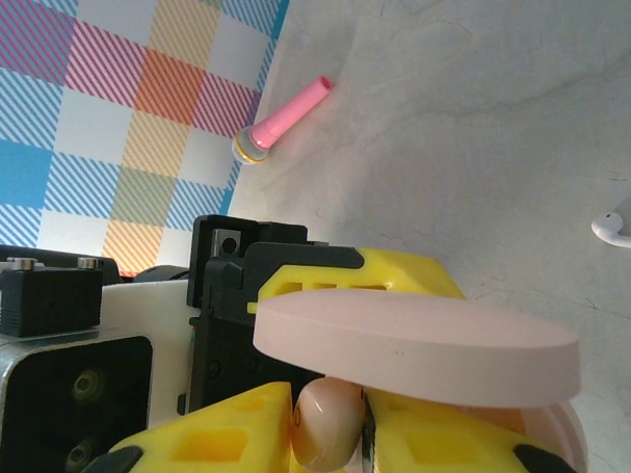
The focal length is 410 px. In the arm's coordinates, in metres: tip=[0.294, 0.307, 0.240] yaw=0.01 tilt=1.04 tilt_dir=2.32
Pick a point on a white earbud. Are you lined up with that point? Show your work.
White earbud: pixel (607, 226)
Spot straight below the gripper: (621, 366)
Error right in the image ≈ 0.008 m (measured parallel to the ground, though from here the point appears left of the landing spot)
Error up in the image ≈ 0.083 m
Image right, in the arm's axes = (cos(yaw), sin(yaw)) = (cos(0.01), sin(0.01)) = (1.000, 0.010)
Image up, in the arm's axes = (-sin(yaw), cos(yaw)) = (-0.010, 1.000)
Move = error right × image right + error up × image up = 0.008 × (1.000, 0.010) + 0.083 × (-0.010, 1.000) = (0.007, 0.083) m
Goal = tip + move = (0.294, 0.307) + (0.007, 0.083) = (0.301, 0.390) m
Distance to move = √(0.007² + 0.083²) = 0.083 m
Lined up (within 0.02 m)? 0.083 ≥ 0.02, so no
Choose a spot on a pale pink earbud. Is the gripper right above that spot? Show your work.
Pale pink earbud: pixel (324, 434)
Spot straight below the gripper: (621, 366)
Error right in the image ≈ 0.010 m (measured parallel to the ground, though from here the point appears left of the landing spot)
Error up in the image ≈ -0.003 m
Image right, in the arm's axes = (cos(yaw), sin(yaw)) = (cos(0.01), sin(0.01)) = (1.000, 0.010)
Image up, in the arm's axes = (-sin(yaw), cos(yaw)) = (-0.010, 1.000)
Move = error right × image right + error up × image up = 0.010 × (1.000, 0.010) + (-0.003) × (-0.010, 1.000) = (0.010, -0.003) m
Goal = tip + move = (0.294, 0.307) + (0.010, -0.003) = (0.304, 0.304) m
Distance to move = √(0.010² + (-0.003)²) = 0.010 m
Lined up (within 0.02 m)? 0.010 < 0.02, so yes
